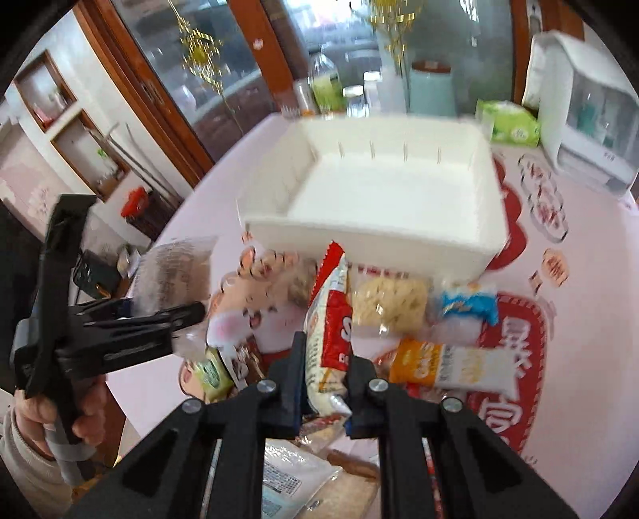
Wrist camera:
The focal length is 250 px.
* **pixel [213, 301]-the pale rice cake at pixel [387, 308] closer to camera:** The pale rice cake at pixel [387, 308]
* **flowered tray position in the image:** Not found
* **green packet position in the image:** [212, 373]
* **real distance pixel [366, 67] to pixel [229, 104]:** 122.4 centimeters
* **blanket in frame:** 0
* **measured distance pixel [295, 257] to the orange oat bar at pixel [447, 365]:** 23.5 centimeters
